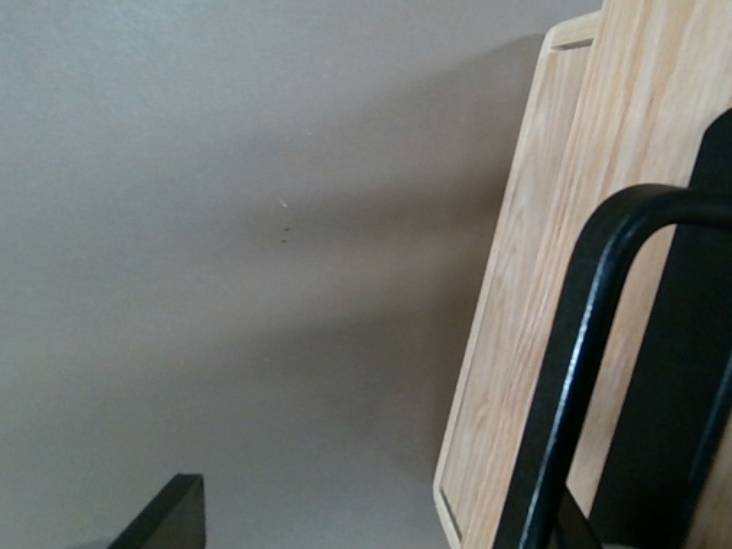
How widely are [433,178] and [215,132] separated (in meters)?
0.136

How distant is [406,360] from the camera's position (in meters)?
0.395

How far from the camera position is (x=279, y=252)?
0.359 meters

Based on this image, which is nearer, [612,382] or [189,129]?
[612,382]

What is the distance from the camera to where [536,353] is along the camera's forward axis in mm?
205

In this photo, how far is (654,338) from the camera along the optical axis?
0.141 meters

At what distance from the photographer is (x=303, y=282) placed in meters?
0.367

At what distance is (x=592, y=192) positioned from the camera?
0.606ft

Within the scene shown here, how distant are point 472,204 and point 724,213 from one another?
0.841 feet

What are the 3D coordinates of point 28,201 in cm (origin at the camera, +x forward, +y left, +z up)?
(33.0, 19.0, 4.1)

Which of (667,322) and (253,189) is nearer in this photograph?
(667,322)

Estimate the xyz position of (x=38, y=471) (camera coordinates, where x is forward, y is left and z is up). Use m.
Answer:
(0.376, 0.212, -0.128)

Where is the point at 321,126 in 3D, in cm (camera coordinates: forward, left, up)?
(34.2, 2.7, 8.9)

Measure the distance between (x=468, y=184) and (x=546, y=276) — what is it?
0.168 m

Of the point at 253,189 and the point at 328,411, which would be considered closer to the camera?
the point at 253,189

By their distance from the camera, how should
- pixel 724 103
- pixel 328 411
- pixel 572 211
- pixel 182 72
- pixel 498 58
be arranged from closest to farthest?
pixel 724 103 < pixel 572 211 < pixel 182 72 < pixel 498 58 < pixel 328 411

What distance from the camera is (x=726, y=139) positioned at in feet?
0.418

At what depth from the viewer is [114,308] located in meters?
0.354

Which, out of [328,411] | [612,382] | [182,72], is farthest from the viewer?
[328,411]

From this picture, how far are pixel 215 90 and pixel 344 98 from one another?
0.074 metres

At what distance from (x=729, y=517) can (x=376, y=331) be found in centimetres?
27.8

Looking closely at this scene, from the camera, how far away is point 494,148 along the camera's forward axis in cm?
36.1

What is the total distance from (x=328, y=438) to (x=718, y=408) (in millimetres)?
314
